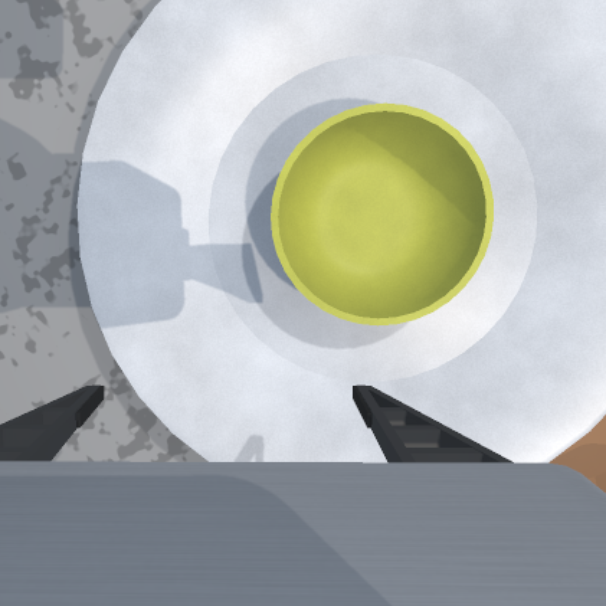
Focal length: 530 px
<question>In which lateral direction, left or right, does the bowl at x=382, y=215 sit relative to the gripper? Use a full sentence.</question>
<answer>In the photo, the bowl at x=382, y=215 is found to the right of the gripper.</answer>
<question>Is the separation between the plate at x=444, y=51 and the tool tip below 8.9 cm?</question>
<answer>No.</answer>
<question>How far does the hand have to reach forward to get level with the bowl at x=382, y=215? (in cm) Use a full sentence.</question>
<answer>For the fingertips to be even with the bowl at x=382, y=215, the arm must advance 7.8 cm.</answer>
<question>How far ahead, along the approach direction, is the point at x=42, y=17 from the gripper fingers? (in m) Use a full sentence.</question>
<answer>For the fingertips to be even with the point at x=42, y=17, the arm must advance 0.091 m.</answer>
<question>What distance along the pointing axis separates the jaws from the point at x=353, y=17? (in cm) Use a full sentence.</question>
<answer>Moving straight along its axis, the tool tip reaches the level of the point at x=353, y=17 after 7.7 cm.</answer>
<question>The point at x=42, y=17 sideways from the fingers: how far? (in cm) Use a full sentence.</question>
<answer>The left/right displacement of the point at x=42, y=17 relative to the tool tip is 8.9 cm left.</answer>
